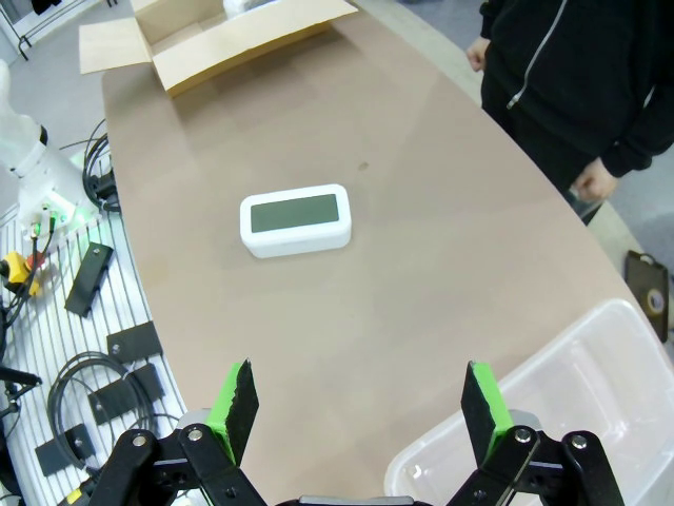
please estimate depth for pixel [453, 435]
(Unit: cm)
33.8 centimeters
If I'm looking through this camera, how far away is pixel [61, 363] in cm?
55.6 centimeters
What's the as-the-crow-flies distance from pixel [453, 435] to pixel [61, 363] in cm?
63.7 centimeters
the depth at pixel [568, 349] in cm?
35.6 centimeters
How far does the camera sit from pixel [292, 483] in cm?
34.4 centimeters
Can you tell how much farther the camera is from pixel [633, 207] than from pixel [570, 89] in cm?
75.2 centimeters
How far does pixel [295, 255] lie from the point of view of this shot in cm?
44.4 centimeters
